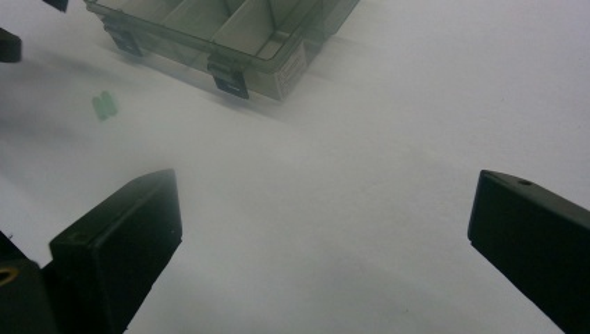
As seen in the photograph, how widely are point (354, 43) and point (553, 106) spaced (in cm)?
13.8

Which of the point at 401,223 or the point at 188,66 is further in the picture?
the point at 188,66

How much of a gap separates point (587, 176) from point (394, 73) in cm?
12.6

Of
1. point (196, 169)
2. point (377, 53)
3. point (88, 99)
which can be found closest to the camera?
point (196, 169)

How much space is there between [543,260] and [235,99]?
202mm

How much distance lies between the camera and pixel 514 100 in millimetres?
193

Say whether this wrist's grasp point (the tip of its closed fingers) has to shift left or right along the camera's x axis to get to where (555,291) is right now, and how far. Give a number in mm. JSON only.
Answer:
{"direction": "right", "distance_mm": 50}

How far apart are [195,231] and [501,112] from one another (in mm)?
207

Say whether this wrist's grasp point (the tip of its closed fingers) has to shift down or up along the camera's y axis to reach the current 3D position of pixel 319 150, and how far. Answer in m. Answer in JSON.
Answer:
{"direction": "up", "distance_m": 0.019}

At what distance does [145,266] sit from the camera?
0.072 metres

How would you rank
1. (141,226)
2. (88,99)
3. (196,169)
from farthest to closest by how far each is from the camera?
(88,99), (196,169), (141,226)

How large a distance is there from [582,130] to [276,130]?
0.186m

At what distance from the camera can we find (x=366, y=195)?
18.0 centimetres

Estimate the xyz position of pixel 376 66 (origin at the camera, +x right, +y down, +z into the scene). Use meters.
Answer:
(0.061, -0.075, 0.222)

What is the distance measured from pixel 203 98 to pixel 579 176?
245 millimetres

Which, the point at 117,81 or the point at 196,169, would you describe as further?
the point at 117,81

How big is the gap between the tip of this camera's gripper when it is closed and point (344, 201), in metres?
0.072

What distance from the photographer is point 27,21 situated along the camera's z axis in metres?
0.320

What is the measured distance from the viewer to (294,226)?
178 millimetres

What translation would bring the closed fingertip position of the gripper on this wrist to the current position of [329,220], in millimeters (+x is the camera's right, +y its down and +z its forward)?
(12, 23, 64)

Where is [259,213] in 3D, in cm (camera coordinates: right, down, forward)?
(-2.1, 2.8, 18.5)

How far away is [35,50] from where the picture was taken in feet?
0.968

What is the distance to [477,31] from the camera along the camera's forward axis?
0.729ft

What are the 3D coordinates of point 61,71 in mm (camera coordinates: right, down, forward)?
(-213, -88, 276)

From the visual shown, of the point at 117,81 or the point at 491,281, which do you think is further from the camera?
the point at 117,81

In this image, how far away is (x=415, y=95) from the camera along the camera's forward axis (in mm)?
206

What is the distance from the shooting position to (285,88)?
210mm
